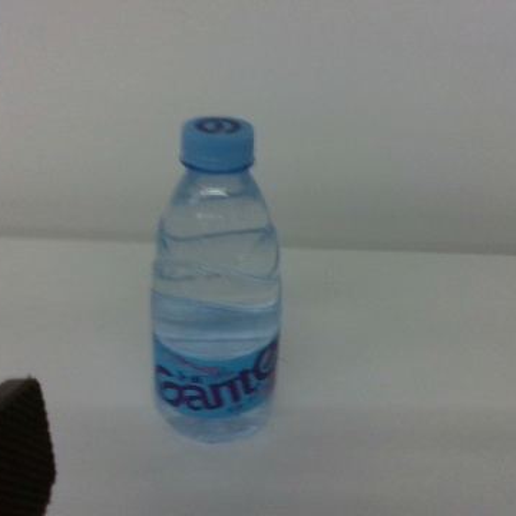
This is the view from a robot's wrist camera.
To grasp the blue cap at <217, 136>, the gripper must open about 3 centimeters.
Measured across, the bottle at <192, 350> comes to 6 centimeters.
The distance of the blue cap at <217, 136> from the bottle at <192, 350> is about 10 centimeters.
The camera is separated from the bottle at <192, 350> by 29 centimeters.
